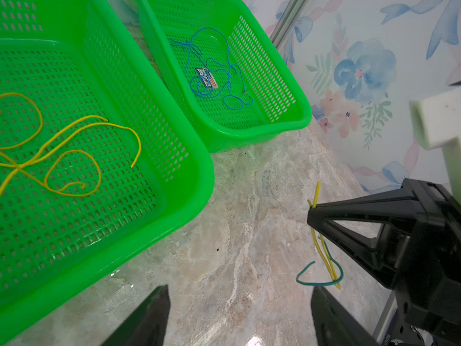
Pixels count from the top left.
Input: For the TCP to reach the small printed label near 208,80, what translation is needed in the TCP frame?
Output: 72 millimetres to the left, 67 millimetres up and 423 millimetres forward from the fingertips.
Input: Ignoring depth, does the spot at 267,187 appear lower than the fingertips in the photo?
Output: No.
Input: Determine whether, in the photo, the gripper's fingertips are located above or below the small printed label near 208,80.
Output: In the photo, the gripper's fingertips are below the small printed label near 208,80.
